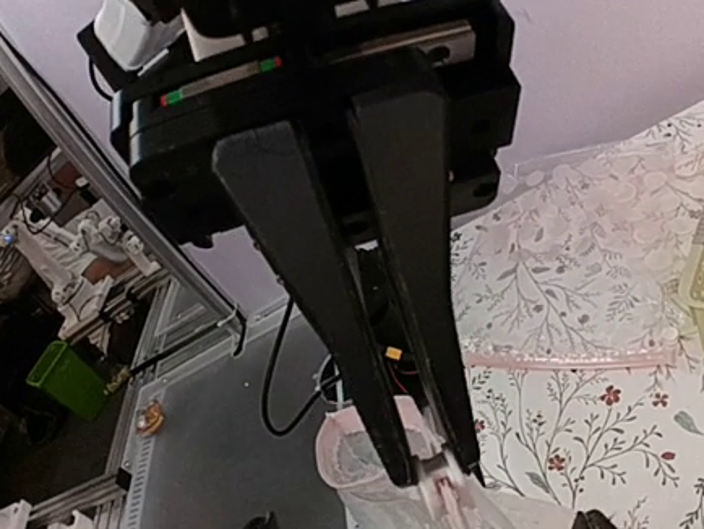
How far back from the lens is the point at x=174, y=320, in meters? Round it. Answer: 1.04 metres
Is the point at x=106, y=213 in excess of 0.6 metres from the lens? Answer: yes
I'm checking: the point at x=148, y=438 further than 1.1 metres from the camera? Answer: no
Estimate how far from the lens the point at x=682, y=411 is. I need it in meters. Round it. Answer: 0.39 metres
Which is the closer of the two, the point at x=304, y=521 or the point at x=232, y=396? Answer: the point at x=304, y=521
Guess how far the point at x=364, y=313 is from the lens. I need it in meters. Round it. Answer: 0.11 metres
